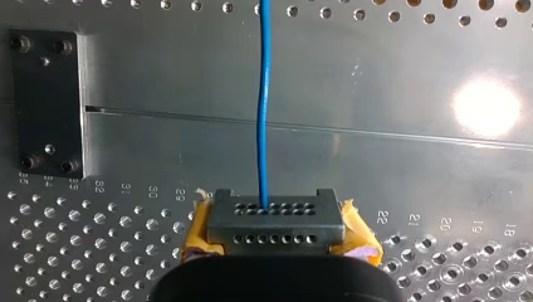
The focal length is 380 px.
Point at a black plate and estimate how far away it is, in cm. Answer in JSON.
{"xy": [45, 103], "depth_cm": 26.1}
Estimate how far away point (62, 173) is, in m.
0.270
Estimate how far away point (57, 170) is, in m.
0.270
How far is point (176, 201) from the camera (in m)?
0.269
